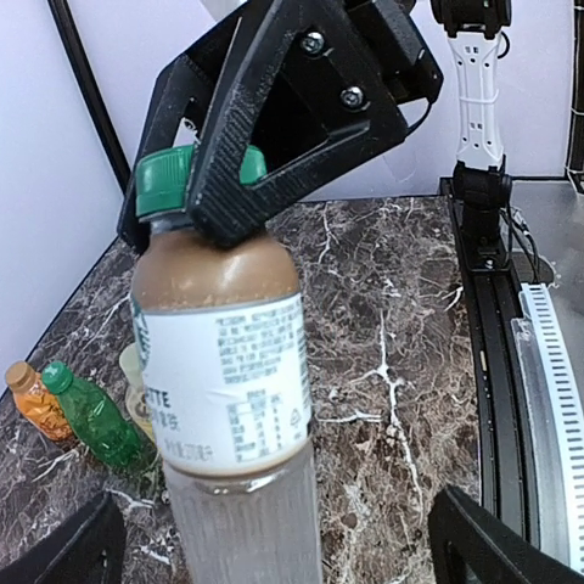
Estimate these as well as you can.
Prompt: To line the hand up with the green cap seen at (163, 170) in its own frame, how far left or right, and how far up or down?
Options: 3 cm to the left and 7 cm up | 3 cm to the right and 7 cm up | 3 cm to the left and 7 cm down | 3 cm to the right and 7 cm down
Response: 3 cm to the left and 7 cm up

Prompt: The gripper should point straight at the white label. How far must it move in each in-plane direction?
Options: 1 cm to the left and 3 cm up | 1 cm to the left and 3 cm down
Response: 1 cm to the left and 3 cm up

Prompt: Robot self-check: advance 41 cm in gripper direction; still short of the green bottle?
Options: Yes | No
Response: No

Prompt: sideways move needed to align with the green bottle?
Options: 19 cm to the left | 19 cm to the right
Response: 19 cm to the left

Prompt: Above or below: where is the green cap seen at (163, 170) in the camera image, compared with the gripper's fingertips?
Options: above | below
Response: above

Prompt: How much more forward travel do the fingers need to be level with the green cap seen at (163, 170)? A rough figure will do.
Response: 5 cm

